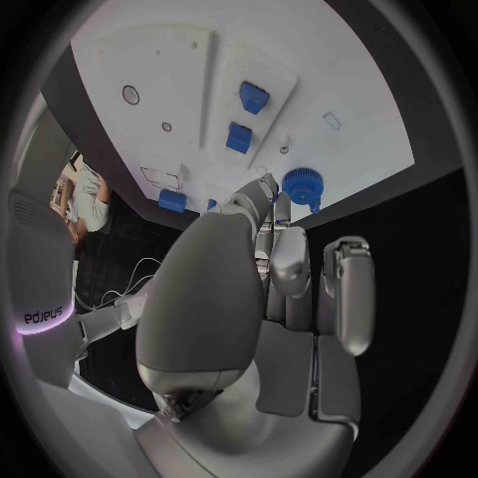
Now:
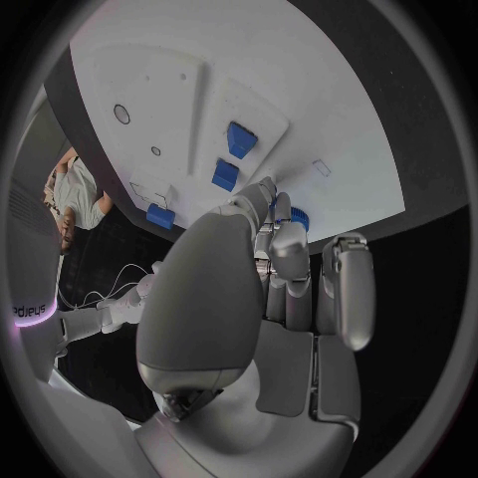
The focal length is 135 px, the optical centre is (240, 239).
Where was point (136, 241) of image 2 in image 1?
[148, 237]
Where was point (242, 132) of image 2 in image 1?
[254, 90]
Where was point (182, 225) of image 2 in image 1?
[194, 208]
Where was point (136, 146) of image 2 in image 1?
[146, 126]
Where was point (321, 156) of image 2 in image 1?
[330, 109]
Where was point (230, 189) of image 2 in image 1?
[244, 151]
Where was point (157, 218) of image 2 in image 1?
[169, 203]
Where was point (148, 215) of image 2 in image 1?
[160, 202]
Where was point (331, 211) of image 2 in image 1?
[344, 168]
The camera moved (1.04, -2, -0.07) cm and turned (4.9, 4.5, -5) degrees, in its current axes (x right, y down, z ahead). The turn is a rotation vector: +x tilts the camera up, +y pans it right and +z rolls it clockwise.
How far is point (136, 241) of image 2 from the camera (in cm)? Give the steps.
In image 1: (148, 237)
Lens distortion: too large to triangulate
Depth by eye ≈ 114.4 cm
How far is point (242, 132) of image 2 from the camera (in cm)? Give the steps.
In image 1: (254, 90)
Lens distortion: too large to triangulate
Depth by eye ≈ 8.7 cm
